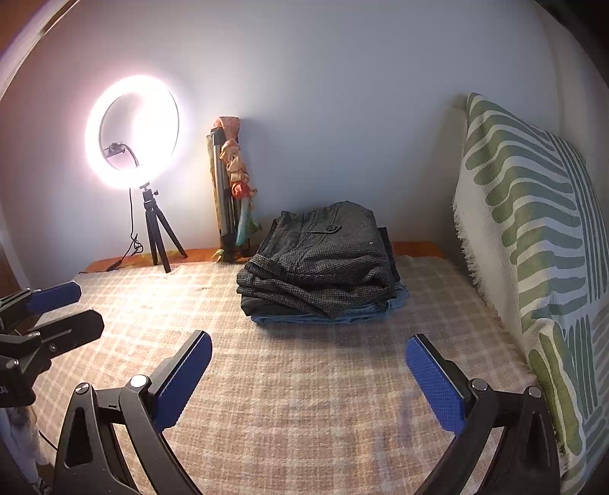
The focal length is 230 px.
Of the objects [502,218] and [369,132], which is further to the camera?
[369,132]

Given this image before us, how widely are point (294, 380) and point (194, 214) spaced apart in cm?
46.8

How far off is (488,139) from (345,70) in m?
0.336

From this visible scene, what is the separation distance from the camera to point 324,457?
18.6cm

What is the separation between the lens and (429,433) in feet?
0.624

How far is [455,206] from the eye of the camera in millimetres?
453

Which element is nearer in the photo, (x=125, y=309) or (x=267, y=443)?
(x=267, y=443)

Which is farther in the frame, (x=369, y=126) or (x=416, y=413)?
(x=369, y=126)

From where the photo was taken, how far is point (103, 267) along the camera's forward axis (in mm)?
556

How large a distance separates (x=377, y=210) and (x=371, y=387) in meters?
0.405

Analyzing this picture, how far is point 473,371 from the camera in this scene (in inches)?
9.75

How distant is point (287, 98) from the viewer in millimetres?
401

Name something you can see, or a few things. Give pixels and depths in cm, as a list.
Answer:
- checked bedspread [305,400]: 25.1 cm

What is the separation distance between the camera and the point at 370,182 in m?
0.500

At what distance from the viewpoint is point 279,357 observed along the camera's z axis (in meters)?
0.308

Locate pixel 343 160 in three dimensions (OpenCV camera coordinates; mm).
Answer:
(83, -223, 475)

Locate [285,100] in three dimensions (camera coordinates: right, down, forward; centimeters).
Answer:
(-4.1, -33.7, 40.4)

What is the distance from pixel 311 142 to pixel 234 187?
18.8 centimetres
